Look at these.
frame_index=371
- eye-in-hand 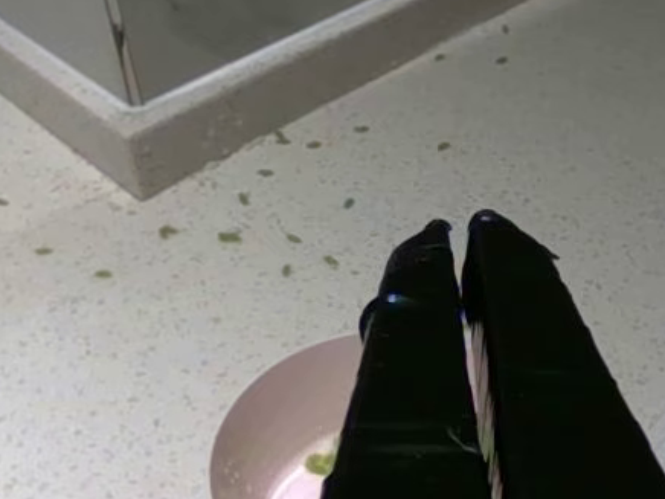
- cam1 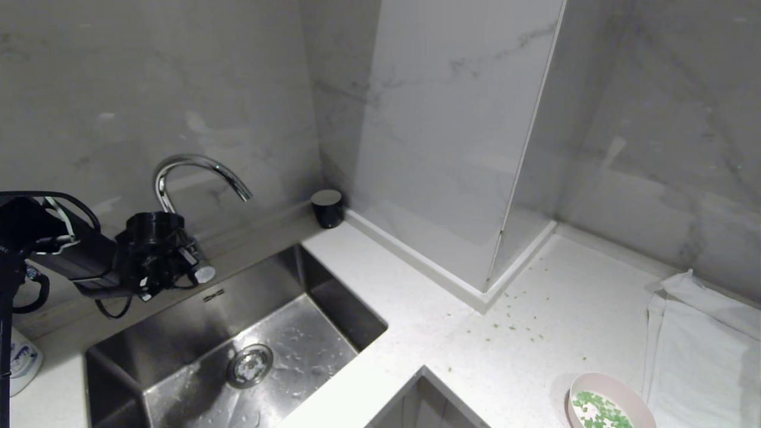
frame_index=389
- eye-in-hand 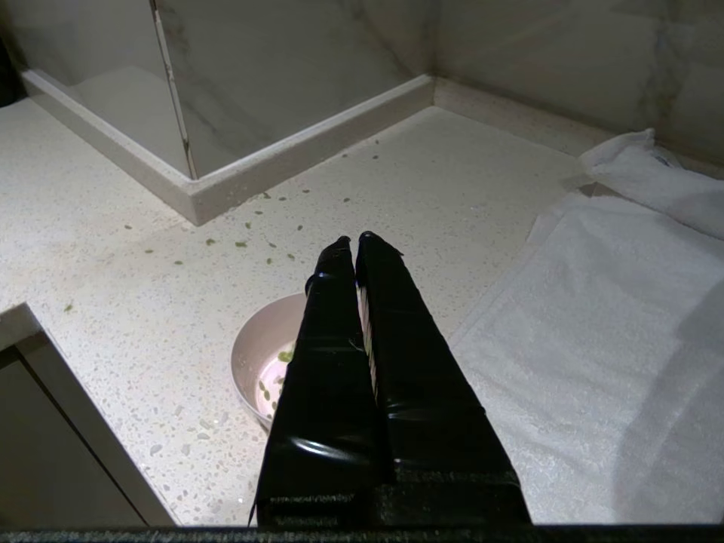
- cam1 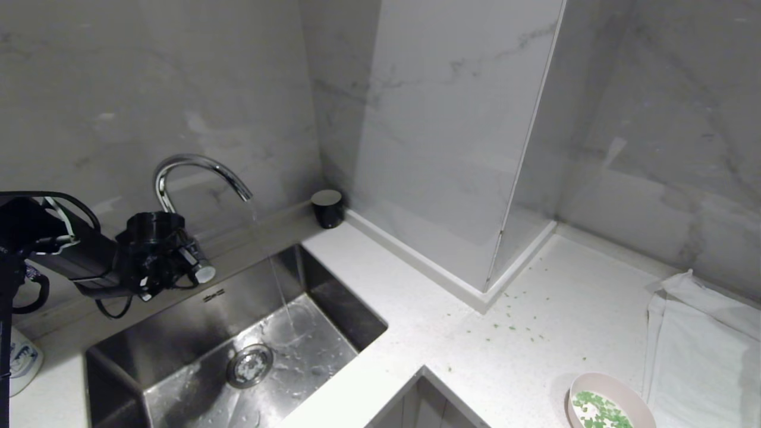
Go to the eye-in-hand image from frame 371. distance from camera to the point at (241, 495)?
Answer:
357 millimetres
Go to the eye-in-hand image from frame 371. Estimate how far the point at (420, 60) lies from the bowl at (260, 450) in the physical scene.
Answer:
328 millimetres
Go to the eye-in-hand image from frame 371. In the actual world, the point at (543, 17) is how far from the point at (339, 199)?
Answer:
232 millimetres
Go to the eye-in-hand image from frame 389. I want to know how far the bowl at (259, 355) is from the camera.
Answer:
366 millimetres
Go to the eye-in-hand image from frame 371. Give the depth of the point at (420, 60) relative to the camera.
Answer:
619 millimetres
